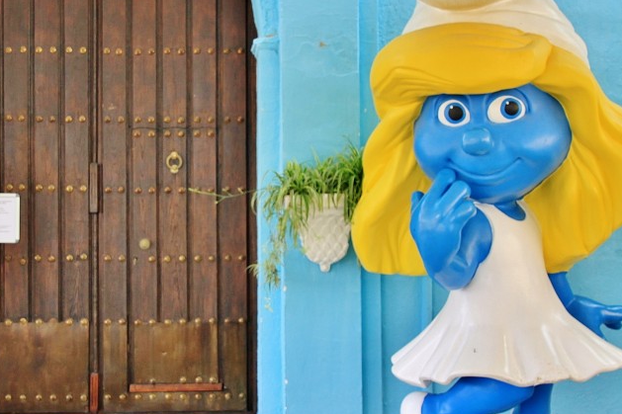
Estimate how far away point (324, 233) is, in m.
3.322
